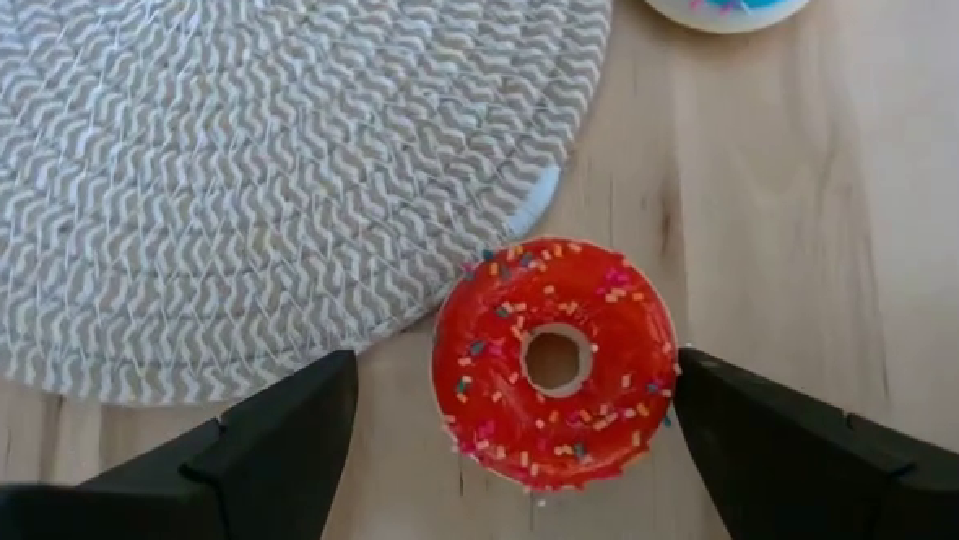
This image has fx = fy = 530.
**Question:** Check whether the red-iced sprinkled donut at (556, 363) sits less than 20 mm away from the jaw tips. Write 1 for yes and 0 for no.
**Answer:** 1

